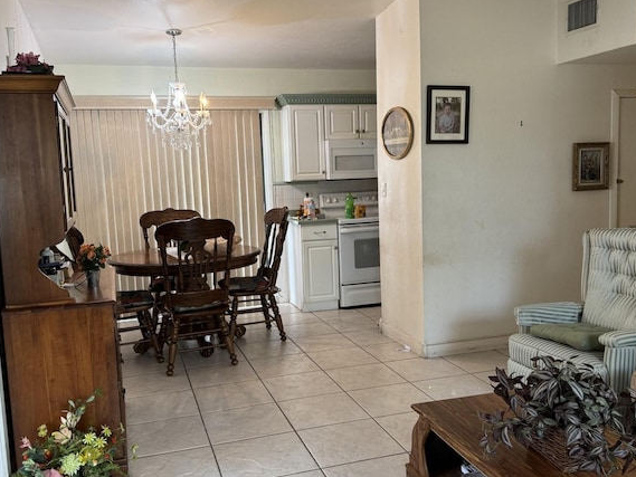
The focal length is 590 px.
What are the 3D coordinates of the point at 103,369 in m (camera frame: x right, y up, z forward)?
(-0.93, -0.57, 2.56)

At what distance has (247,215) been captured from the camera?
6.31m

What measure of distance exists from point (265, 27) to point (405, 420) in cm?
310

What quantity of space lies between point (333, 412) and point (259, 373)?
891 mm

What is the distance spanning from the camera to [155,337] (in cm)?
445

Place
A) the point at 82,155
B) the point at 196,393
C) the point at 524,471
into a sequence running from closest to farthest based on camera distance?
1. the point at 524,471
2. the point at 196,393
3. the point at 82,155

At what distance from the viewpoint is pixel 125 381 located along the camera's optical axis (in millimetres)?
3991

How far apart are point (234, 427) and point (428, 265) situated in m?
1.78

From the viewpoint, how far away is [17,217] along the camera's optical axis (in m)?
2.45

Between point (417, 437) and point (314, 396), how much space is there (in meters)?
1.29

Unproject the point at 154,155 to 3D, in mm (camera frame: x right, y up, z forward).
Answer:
(-1648, 835, 5954)

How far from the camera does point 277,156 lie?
6.32m

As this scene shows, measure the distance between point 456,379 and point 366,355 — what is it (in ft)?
2.59

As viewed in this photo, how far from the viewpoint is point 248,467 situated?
2698 mm

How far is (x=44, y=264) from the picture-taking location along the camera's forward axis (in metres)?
2.77

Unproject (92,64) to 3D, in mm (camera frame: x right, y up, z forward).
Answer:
(-2158, 1666, 5644)

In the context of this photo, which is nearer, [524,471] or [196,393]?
[524,471]

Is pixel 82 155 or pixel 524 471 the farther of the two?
pixel 82 155

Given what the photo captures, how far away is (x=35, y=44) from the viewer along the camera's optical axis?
4.65m

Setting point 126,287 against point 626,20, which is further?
point 126,287

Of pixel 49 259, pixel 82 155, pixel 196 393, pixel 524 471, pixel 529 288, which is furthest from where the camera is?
pixel 82 155

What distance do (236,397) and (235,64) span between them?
3579 mm

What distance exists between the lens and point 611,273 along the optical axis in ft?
11.0
